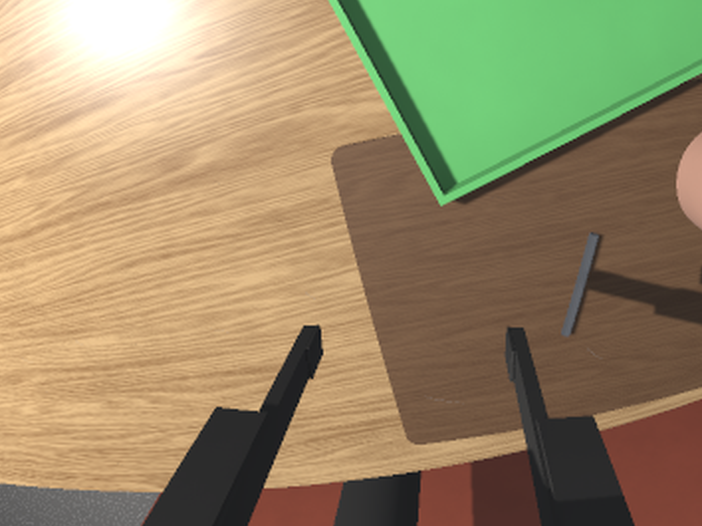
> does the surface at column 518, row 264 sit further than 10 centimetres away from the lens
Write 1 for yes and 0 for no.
1
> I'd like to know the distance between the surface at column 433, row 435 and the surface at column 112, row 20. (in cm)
approximately 36 centimetres
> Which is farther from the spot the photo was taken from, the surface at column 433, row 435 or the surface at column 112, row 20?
the surface at column 433, row 435
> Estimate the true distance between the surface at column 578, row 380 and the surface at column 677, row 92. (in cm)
approximately 20 centimetres
